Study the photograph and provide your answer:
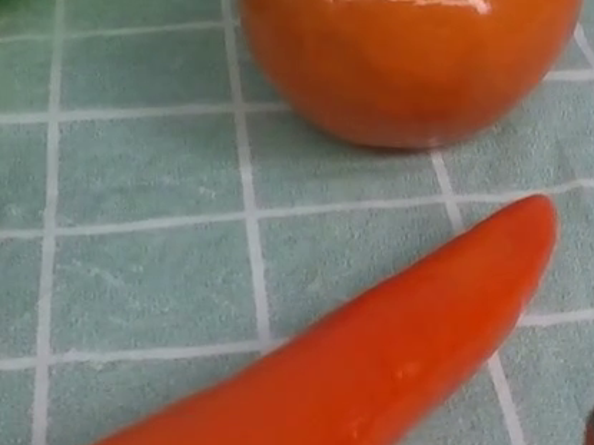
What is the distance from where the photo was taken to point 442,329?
0.262m

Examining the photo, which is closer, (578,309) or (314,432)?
(314,432)

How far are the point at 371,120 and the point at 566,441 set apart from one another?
0.284 feet

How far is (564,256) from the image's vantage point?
30.3 centimetres

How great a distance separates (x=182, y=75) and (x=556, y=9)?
10.7 cm

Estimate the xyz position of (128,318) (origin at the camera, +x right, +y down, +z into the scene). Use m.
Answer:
(-0.038, 0.022, 0.292)

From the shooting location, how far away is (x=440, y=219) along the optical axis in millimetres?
313

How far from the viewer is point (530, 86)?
0.312 meters

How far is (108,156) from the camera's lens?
0.330 m

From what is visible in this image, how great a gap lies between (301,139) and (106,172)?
5.1 centimetres

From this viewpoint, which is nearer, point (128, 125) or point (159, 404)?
point (159, 404)

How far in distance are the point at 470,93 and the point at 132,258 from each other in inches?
3.44

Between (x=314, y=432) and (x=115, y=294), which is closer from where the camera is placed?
(x=314, y=432)

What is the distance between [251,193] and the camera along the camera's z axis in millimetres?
319

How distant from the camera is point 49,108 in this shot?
1.130 feet

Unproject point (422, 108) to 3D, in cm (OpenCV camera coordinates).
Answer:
(2.9, -2.6, 29.8)

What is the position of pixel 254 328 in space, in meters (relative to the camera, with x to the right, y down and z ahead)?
(-0.010, 0.024, 0.289)

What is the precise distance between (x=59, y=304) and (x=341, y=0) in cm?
9.4

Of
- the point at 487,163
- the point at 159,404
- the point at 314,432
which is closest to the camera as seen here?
the point at 314,432

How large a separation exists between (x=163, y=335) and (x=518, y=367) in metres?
0.078

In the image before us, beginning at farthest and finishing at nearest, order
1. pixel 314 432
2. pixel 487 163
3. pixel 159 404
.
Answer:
pixel 487 163, pixel 159 404, pixel 314 432

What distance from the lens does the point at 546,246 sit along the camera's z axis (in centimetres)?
29.2

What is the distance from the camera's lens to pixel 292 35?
0.294 meters
